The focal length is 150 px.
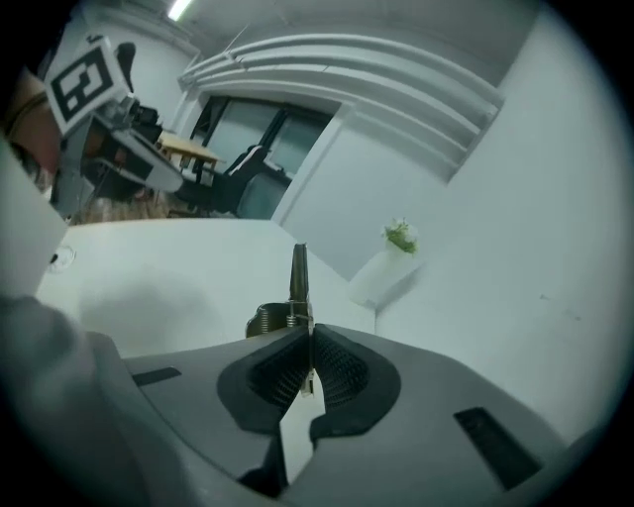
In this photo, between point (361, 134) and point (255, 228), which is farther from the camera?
point (361, 134)

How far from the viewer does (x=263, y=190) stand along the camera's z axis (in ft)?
5.763

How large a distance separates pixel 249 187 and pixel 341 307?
1.992 m

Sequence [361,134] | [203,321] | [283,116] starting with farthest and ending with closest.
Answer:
[283,116], [361,134], [203,321]

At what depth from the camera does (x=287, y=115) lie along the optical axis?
1.472 m

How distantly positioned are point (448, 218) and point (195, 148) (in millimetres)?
2529

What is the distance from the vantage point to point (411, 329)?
0.288m

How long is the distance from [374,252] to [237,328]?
3.409ft

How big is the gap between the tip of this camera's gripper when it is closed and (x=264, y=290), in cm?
26.1

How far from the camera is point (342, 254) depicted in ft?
3.901

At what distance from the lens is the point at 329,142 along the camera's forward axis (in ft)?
3.499

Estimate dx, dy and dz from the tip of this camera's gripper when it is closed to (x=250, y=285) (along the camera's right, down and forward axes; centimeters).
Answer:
(-14.3, 2.7, 21.8)

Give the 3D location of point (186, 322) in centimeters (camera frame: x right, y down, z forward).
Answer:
(-20.5, 11.4, 18.2)

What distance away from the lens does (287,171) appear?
160.6 centimetres

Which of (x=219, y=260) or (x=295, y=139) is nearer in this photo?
(x=219, y=260)

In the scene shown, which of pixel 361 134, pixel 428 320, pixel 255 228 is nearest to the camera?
pixel 428 320

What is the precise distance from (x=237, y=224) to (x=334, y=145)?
3.501 feet

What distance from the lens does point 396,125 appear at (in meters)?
0.866

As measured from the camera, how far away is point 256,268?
0.379 metres

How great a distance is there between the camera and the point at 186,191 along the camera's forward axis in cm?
103.6

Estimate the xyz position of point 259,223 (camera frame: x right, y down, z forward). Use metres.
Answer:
(-0.236, -0.116, 0.598)

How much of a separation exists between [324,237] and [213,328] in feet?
3.555

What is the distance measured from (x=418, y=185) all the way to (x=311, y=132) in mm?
1273

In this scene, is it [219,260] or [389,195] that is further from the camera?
[389,195]

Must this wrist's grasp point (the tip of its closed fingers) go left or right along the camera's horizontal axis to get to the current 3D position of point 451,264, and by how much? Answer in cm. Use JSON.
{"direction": "right", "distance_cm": 35.9}

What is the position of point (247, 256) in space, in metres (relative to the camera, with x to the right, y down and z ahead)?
(-0.190, 0.017, 0.396)

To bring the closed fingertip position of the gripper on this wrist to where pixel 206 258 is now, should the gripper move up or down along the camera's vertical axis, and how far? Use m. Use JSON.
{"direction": "up", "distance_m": 0.035}
